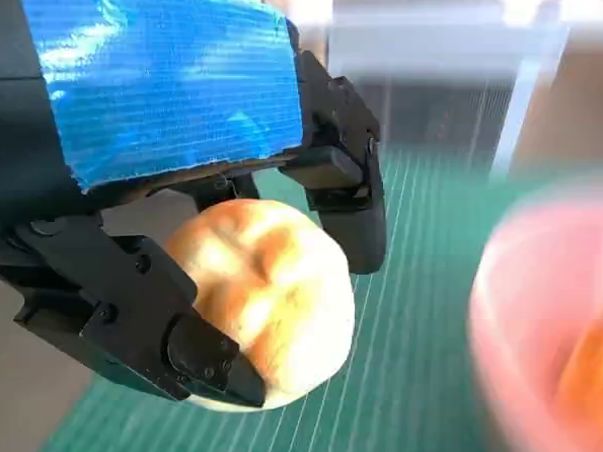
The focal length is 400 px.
1. distance from the surface at <385, 430> to the surface at <368, 432>? Tell me briefly.
10 mm
2. How far away from the viewer does the surface at <394, 246> sit? Tell me briefly.
It's roughly 344 mm from the lens.
3. Estimate the camera's range to the surface at <395, 278>. Tell me briefly.
Its depth is about 312 mm.
4. The surface at <305, 317> and the surface at <89, 450>: which of them is farther from the lens? Tell me briefly.
That's the surface at <89, 450>.
5. Tell me how much more distant the surface at <476, 247> is than the surface at <385, 430>. Tell me briefly.
by 126 mm
6. Depth to the surface at <368, 432>, please. Tell me briefly.
About 214 mm from the camera.
7. If you measured straight from the surface at <305, 317> to the surface at <395, 278> with a ruler, what would you get? Tell me briefly.
About 217 mm, straight-line.
8. how far between the surface at <394, 246> and the surface at <476, 247>
Tell me briefly.
They're about 70 mm apart.
